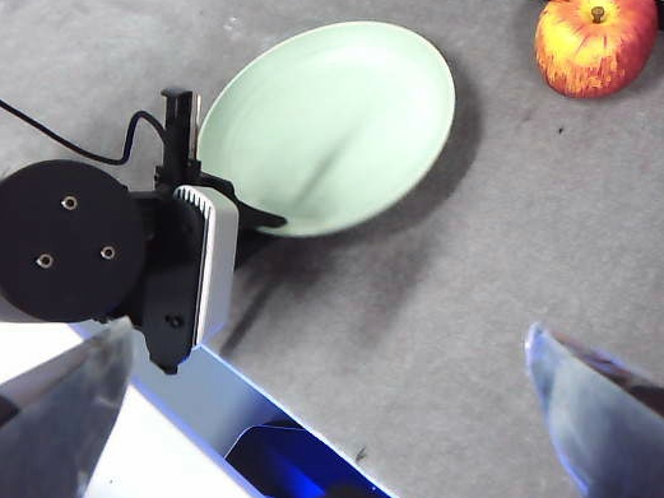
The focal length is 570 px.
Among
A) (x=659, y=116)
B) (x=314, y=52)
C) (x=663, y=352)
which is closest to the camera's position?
(x=663, y=352)

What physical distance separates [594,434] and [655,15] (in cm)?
31.6

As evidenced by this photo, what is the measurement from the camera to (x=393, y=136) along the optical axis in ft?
1.402

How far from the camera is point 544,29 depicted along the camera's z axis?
351 mm

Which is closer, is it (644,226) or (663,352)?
(663,352)

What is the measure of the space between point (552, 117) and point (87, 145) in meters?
0.405

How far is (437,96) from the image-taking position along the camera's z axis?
409 millimetres

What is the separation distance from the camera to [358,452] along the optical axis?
0.350 metres

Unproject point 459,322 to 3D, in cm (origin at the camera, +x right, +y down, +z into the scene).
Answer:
(7.9, 4.6, 35.9)

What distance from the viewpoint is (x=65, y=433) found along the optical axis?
0.337 feet

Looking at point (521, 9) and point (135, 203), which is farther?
point (521, 9)

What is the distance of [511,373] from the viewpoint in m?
0.338

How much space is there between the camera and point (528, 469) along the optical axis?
0.317 metres

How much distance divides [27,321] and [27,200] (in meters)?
0.048

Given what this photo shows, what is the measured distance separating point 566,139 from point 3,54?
1.976 feet

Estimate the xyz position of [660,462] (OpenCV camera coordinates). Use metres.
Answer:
(0.051, 0.034, 0.091)

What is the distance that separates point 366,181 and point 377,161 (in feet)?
0.060

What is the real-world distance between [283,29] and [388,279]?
0.264 meters

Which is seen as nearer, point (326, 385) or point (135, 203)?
point (135, 203)

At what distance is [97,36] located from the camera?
23.44 inches

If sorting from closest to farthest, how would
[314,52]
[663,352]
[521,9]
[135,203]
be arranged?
[135,203], [663,352], [521,9], [314,52]

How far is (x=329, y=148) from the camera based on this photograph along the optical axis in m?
0.443

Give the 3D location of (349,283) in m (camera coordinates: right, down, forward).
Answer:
(0.012, 0.024, 0.394)
